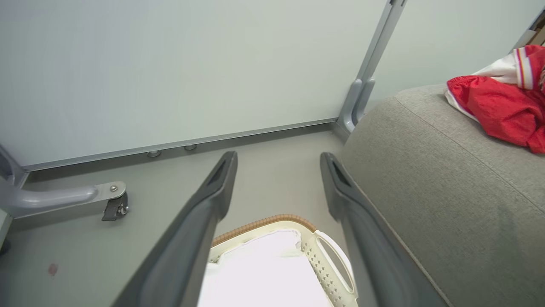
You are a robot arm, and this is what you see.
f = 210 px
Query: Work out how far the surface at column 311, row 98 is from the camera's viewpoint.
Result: ~26.7 in.
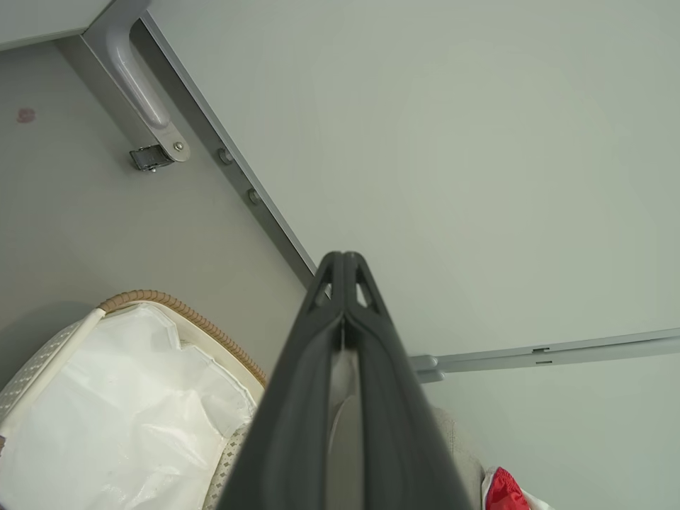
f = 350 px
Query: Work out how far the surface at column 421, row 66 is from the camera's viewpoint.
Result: ~18.9 in.
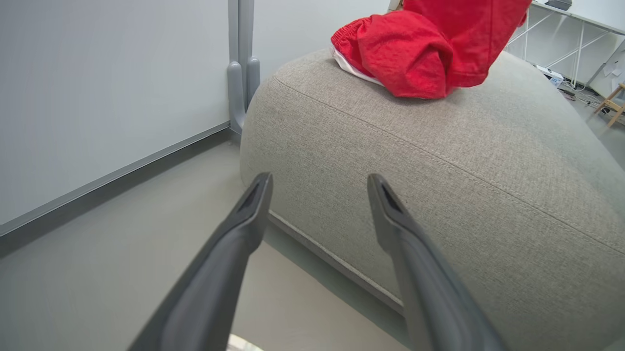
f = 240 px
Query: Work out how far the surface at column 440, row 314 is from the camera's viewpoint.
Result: ~2.1 in.
